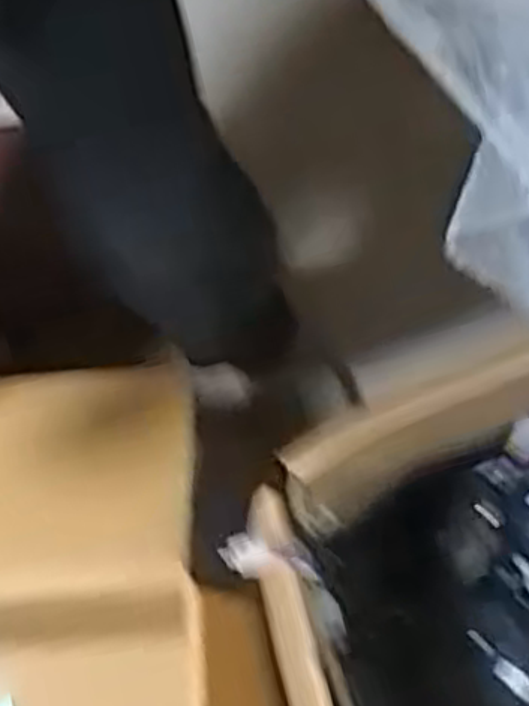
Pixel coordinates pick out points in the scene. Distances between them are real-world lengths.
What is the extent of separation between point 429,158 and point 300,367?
27.5 centimetres

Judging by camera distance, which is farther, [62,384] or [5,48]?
[62,384]

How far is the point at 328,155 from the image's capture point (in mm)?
1193

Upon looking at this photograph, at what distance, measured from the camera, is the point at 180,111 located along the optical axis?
2.240 feet

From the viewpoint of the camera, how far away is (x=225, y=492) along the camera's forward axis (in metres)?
1.084

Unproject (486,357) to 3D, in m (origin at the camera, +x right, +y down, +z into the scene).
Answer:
(0.239, 0.004, 1.098)

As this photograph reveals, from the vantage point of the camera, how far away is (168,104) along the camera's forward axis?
673mm

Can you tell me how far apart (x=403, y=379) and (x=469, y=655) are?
1.066 ft

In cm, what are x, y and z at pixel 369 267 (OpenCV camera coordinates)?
(12.1, -9.9, 118.2)

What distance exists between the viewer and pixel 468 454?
109.4cm

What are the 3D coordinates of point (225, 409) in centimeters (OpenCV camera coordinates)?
(-4.0, 6.0, 112.0)

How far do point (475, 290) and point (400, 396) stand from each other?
145 mm

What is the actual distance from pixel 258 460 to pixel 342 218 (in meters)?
0.300

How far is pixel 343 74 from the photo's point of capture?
46.17 inches

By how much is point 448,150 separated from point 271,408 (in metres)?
0.344

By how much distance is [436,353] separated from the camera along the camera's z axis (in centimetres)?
113.6

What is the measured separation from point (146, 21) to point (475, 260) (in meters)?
0.252

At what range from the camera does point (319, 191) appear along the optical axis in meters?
1.199

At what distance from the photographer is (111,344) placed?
1.193 meters
